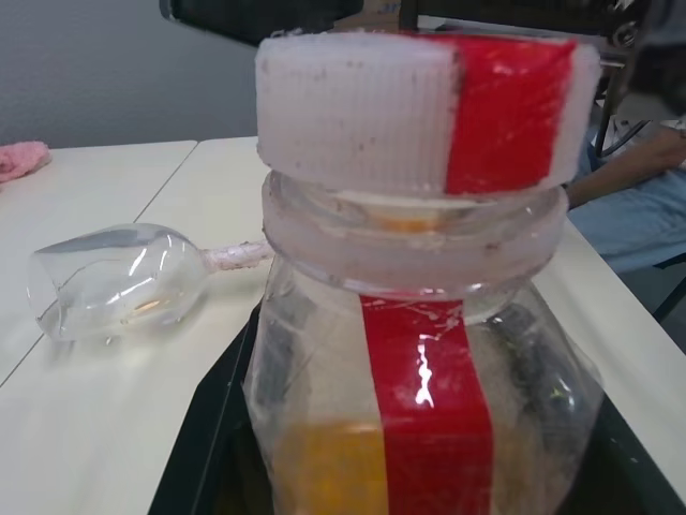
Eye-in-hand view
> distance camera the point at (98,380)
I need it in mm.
About 240 mm.
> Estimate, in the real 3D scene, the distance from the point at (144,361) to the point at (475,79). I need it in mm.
About 250 mm.
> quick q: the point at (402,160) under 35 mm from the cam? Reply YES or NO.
NO.
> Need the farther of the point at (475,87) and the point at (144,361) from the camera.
The point at (144,361).
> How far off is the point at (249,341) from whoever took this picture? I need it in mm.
About 72 mm.
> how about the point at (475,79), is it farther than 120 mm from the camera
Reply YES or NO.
NO.
